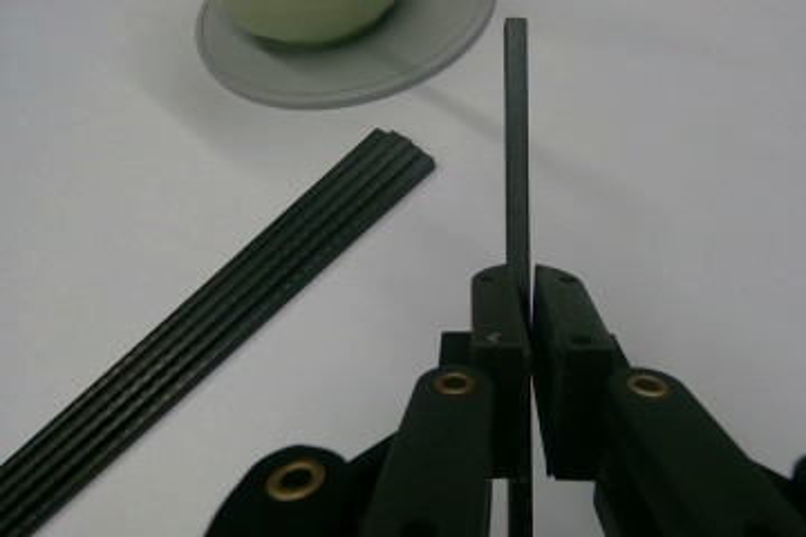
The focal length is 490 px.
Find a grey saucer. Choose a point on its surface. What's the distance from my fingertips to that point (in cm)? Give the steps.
Where the fingertips would meet: pixel (512, 296), depth ≈ 11.2 cm
Grey saucer: pixel (350, 72), depth ≈ 22.9 cm
Forward = object depth − fingertip depth = 22.9 − 11.2 = 11.7 cm
Right of the fingertips ≈ -6.7 cm
Down from the fingertips ≈ -9.9 cm
Total distance = √(forward² + right² + down²) = √(11.7² + (-6.7)² + (-9.9)²) = 16.7 cm
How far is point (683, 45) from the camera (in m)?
0.227
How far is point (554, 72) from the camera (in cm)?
22.5
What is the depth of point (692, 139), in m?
0.200
